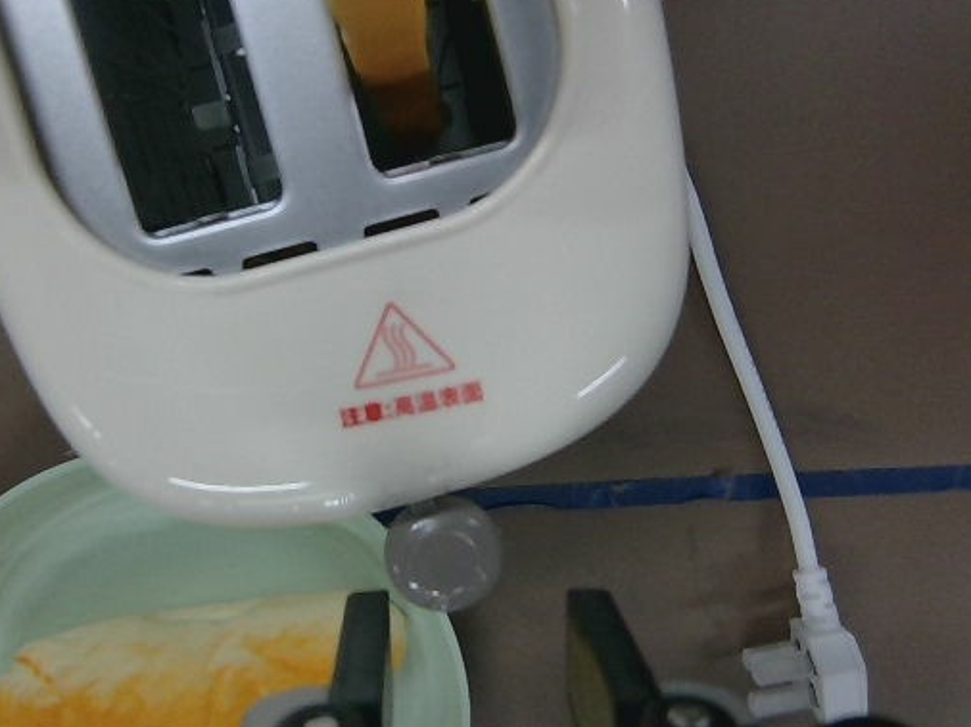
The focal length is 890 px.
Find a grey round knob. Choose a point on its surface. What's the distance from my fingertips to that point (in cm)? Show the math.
Where the fingertips would meet: at (479, 651), depth: about 16.0 cm
Grey round knob: at (442, 557), depth: about 18.1 cm
Ahead = object depth - fingertip depth = 18.1 - 16.0 = 2.1 cm
Right of the fingertips: about -0.6 cm
Down from the fingertips: about -1.1 cm
Distance = sqrt(ahead^2 + right^2 + down^2) = sqrt(2.1^2 + (-0.6)^2 + (-1.1)^2) = 2.4 cm
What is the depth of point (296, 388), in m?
0.156
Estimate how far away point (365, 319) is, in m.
0.155
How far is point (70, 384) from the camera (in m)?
0.156
